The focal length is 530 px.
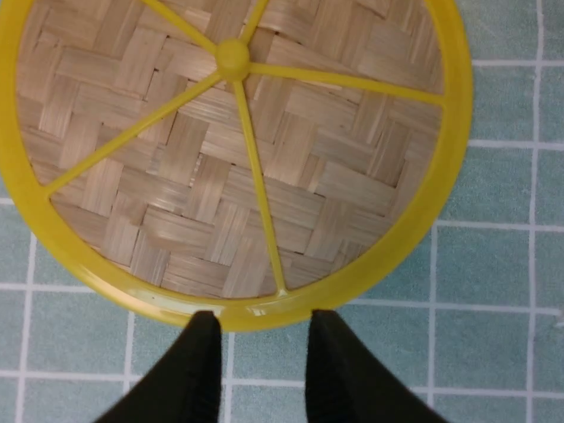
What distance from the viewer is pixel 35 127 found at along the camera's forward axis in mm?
223

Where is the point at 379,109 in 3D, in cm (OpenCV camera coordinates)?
(4.1, -4.4, 23.2)

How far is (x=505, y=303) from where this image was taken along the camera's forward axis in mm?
255

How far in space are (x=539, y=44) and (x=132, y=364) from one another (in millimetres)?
242

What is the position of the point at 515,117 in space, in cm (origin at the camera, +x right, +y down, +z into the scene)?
(11.0, -4.5, 26.1)

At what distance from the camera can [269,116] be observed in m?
0.22

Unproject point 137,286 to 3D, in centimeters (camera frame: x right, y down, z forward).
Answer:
(-6.0, 3.2, 22.1)

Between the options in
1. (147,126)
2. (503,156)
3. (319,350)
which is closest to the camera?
(319,350)

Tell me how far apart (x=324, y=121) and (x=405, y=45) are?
0.170 ft

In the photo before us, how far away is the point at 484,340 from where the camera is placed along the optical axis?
0.25 metres

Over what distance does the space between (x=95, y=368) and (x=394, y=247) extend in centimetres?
14.2

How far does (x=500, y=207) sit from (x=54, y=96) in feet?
0.68

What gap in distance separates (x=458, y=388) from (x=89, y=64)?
0.22m

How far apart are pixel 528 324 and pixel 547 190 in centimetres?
6.4

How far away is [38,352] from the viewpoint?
0.765 ft

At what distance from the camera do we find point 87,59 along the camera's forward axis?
0.22 meters

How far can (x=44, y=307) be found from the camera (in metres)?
0.23

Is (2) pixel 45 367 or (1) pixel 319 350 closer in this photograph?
(1) pixel 319 350

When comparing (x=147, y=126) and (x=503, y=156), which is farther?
(x=503, y=156)

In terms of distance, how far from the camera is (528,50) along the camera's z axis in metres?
0.26

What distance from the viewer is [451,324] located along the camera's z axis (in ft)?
0.83

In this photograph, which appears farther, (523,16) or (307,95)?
(523,16)

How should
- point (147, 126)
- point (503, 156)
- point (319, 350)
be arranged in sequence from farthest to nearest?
1. point (503, 156)
2. point (147, 126)
3. point (319, 350)
